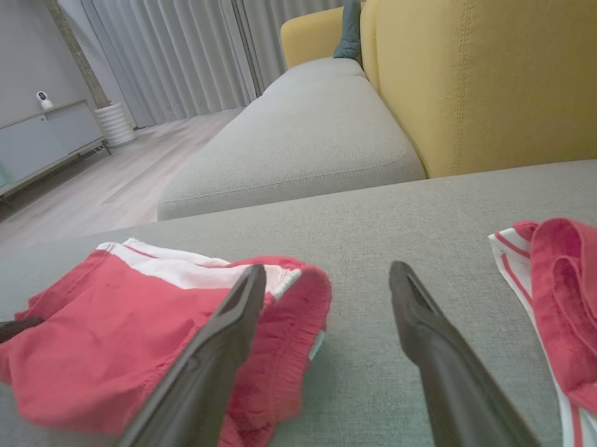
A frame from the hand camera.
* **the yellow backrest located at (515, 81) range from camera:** 0.40 m.
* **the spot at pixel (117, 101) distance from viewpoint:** 3.69 m.
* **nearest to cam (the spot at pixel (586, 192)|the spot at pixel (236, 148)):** The spot at pixel (586, 192).
